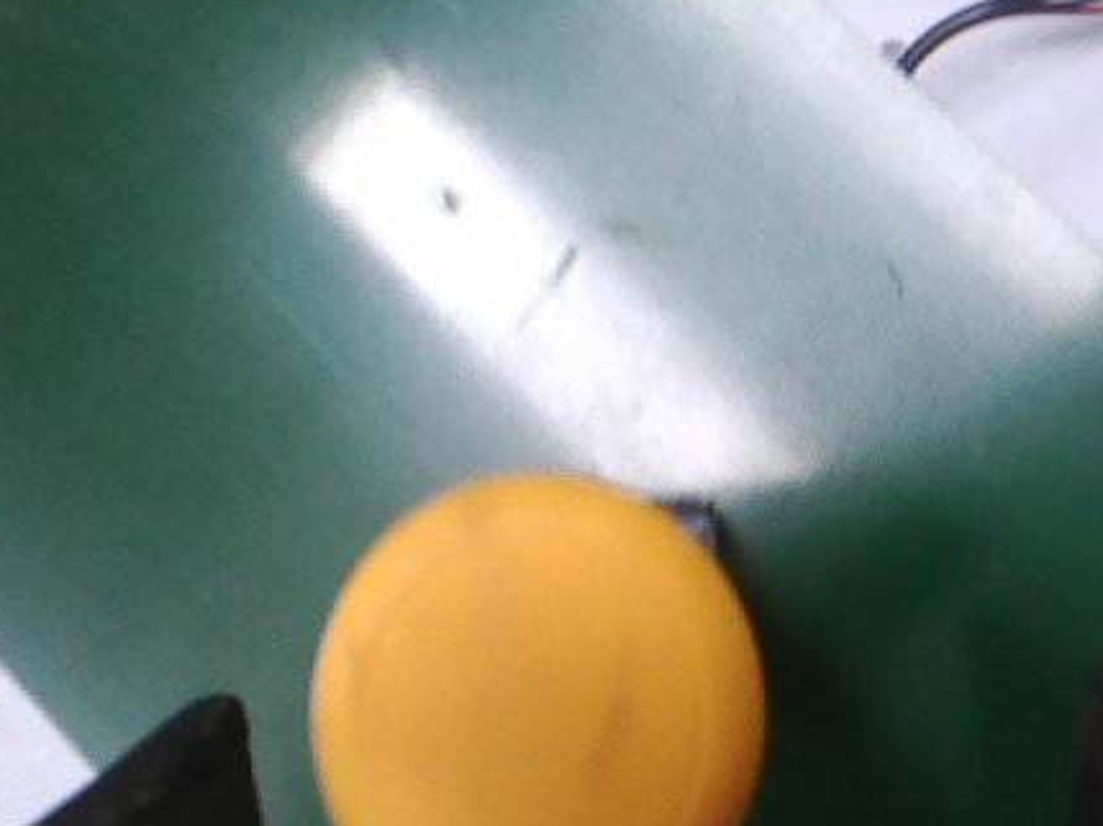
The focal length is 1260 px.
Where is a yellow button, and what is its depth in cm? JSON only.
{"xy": [539, 688], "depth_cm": 10.4}
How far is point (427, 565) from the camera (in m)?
0.107
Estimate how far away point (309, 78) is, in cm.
18.7
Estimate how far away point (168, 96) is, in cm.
18.8
